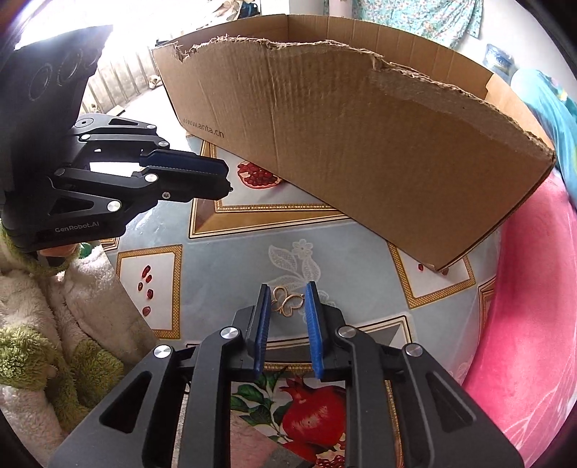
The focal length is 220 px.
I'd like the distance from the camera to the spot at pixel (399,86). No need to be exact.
Approximately 0.06 m.
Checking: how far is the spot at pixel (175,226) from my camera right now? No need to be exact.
Approximately 0.16 m.
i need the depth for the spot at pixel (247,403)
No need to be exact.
Approximately 0.10 m.
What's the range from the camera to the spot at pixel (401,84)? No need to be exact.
Approximately 0.06 m.
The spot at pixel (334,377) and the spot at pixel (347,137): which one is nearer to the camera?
The spot at pixel (334,377).
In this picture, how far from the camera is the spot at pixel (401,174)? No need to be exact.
Approximately 0.09 m.
